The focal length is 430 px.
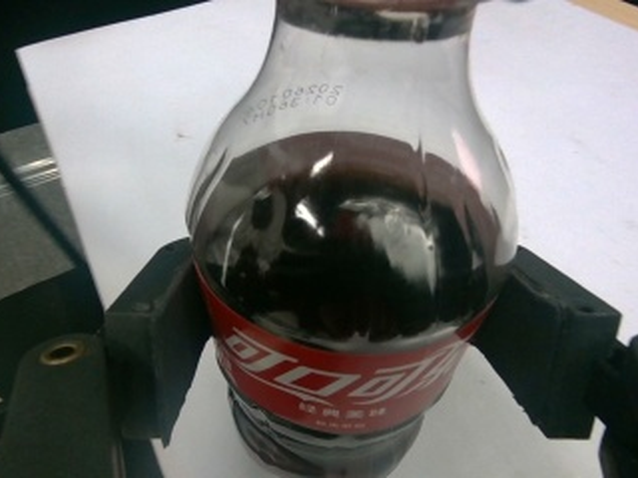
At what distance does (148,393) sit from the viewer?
7.1 cm

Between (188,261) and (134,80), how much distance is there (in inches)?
12.42

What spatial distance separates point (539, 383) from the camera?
81 millimetres

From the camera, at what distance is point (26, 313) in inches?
12.23

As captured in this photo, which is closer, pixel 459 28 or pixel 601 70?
pixel 459 28

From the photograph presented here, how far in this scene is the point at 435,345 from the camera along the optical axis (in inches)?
2.92

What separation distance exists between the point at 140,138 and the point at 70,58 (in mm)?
143

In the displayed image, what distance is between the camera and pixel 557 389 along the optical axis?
7.8cm

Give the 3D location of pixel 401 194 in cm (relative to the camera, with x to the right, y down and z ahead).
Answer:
(1.3, -0.7, 6.8)

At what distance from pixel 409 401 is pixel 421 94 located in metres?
0.056

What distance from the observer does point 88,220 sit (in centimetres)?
25.2

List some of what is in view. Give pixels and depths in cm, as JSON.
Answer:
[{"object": "small cola bottle", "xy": [351, 230], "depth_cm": 6.7}]

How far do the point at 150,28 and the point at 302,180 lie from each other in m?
0.416

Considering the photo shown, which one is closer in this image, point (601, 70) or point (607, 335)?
point (607, 335)

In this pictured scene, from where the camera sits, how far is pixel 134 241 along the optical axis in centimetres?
24.1

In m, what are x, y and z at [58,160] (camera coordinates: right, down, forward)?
(-0.177, -0.054, 0.285)

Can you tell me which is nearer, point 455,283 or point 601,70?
point 455,283

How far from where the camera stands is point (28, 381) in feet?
0.193
